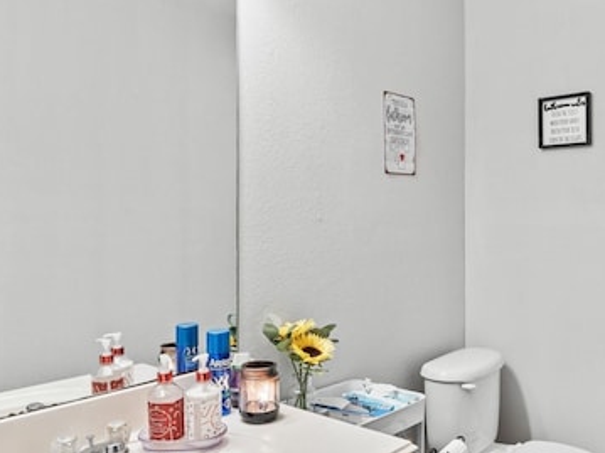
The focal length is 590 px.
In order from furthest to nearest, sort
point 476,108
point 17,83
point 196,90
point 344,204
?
point 476,108, point 344,204, point 196,90, point 17,83

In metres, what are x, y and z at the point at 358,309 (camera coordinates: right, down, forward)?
(0.21, 0.30, 2.16)

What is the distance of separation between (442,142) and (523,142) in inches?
14.1

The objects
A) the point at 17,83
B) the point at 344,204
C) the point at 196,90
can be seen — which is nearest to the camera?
the point at 17,83

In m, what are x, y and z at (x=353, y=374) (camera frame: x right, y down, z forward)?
(0.19, 0.53, 2.13)

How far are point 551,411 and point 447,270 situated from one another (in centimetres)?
75

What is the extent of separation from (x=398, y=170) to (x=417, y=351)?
0.75 m

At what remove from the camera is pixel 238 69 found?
177cm

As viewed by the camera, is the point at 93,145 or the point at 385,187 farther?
the point at 385,187

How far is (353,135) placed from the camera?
7.03 ft

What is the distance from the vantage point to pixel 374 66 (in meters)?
2.24

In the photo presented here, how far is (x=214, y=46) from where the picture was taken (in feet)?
5.65

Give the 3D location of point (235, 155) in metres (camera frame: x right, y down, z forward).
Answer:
(-0.19, -0.21, 1.76)

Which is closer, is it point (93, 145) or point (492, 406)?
point (93, 145)

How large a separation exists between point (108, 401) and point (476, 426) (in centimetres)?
144

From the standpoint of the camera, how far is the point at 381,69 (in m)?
2.27

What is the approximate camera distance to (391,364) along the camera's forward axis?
2.30 m

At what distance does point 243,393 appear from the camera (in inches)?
60.4

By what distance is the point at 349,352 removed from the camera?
2122 mm

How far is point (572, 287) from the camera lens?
7.80ft

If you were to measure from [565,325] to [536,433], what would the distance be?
50 centimetres

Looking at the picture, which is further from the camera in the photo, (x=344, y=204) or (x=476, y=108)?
(x=476, y=108)

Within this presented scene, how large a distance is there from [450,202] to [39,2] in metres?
1.81
